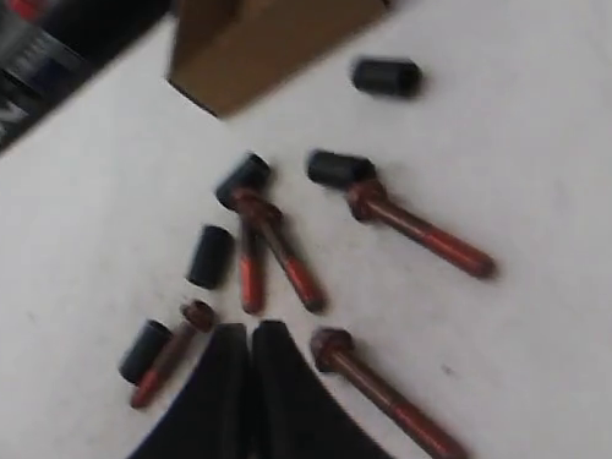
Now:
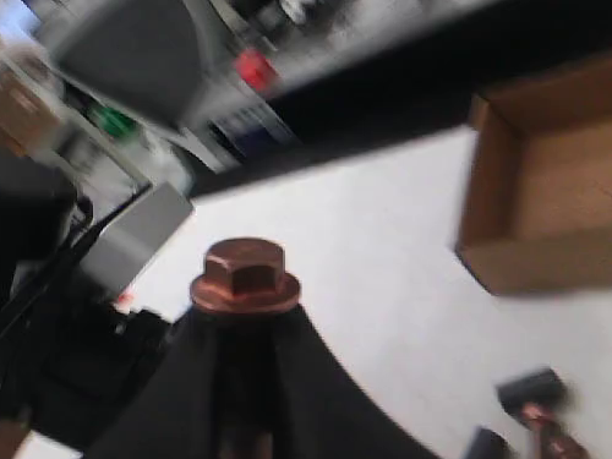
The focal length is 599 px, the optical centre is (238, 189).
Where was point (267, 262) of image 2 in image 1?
moved
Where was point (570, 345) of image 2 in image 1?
[462, 165]
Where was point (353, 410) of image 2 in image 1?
on the gripper
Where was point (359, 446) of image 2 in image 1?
on the gripper
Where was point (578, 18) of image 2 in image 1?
out of view
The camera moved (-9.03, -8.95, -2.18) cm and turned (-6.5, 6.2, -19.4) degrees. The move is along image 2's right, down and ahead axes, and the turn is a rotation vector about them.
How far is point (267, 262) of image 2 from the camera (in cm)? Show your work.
In image 1: it moved, so can't triangulate
Depth by eye ≈ 10.2 cm
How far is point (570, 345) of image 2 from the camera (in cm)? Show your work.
In image 1: (462, 165)
Lens distortion: small
With the camera's turn undone = (462, 165) rotated by (6.5, -6.2, 19.4) degrees = (399, 163)
Shift in y = 163 - 345 = -182 px
Pixels from centre = 163 - 189 = -26 px
Depth = (focal length * move down - pixels from centre * move ahead) / shift = (599 * (-8.95) - (-26) * (-2.18)) / (-182) = (-5361.05 - 56.68) / (-182) = -5417.73 / (-182) = 29.8 cm
